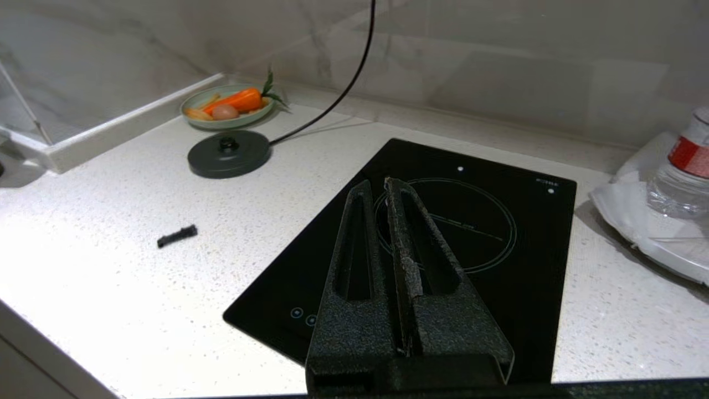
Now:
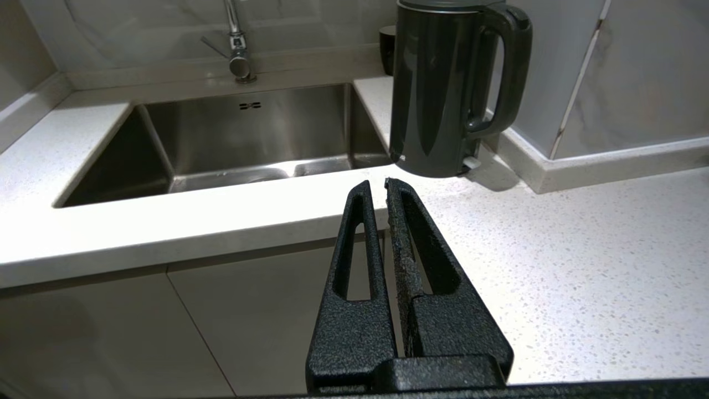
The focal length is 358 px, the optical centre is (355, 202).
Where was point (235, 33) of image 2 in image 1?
hidden
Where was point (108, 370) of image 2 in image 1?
out of view
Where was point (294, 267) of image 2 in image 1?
hidden
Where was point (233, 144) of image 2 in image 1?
hidden
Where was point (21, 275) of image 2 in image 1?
out of view
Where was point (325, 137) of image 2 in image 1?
hidden
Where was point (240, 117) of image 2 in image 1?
hidden
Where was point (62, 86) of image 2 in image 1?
out of view
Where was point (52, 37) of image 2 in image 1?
out of view
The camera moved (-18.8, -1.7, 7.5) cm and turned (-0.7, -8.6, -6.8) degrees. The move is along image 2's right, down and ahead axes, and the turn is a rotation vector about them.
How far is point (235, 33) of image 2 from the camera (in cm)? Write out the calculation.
In image 1: hidden, so can't triangulate
Depth by eye ≈ 78.6 cm
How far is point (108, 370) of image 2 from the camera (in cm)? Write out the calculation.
In image 1: out of view, so can't triangulate
Depth by eye ≈ 60.5 cm
